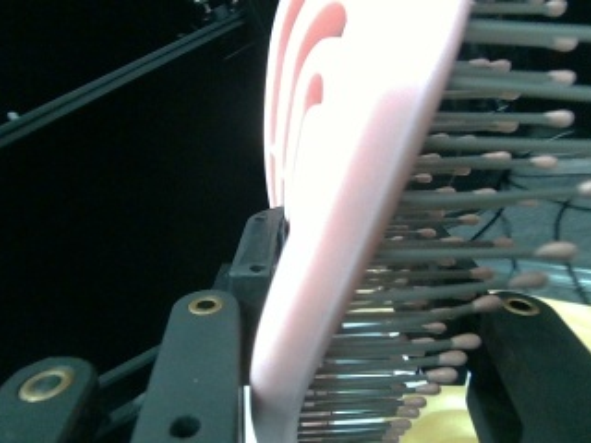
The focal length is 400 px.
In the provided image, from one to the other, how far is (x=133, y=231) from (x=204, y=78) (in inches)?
17.92

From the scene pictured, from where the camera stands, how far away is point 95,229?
3.178 ft

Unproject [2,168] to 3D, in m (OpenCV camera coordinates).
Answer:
(-0.616, -0.111, 0.843)

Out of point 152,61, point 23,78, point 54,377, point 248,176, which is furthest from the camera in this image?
point 248,176

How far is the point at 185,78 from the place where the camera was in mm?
1068

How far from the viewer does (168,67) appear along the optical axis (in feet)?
3.400

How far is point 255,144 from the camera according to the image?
4.068 feet

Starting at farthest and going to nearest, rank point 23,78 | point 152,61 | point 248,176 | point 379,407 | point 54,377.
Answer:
point 248,176 → point 152,61 → point 23,78 → point 379,407 → point 54,377

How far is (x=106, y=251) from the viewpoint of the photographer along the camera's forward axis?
0.990 meters

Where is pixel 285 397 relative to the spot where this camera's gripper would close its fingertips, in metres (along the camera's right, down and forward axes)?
(-0.011, 0.020, -0.052)

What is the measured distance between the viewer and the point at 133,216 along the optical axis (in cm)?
102.4

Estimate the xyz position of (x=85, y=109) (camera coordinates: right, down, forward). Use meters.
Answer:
(-0.484, -0.259, 0.927)

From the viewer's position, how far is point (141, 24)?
1.029 meters

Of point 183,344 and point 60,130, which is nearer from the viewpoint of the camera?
point 183,344

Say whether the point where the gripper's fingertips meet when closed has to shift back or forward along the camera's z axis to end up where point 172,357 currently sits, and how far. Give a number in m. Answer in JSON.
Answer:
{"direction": "back", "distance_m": 0.054}

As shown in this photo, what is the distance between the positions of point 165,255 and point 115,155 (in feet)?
0.947

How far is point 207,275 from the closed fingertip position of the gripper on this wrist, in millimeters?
1112

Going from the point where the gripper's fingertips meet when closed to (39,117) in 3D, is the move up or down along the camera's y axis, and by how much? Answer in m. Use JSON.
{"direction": "up", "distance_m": 0.237}

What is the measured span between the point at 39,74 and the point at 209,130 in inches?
16.25

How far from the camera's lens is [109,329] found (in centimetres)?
101.7

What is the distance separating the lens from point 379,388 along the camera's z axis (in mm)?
78

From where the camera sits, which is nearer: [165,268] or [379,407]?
[379,407]

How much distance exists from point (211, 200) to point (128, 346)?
1.471 ft

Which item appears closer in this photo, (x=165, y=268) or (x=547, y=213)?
(x=165, y=268)

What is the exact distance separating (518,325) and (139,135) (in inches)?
41.82

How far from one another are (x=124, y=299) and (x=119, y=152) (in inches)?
14.73

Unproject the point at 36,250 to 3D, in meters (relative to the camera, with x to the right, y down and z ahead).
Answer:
(-0.579, 0.064, 0.896)
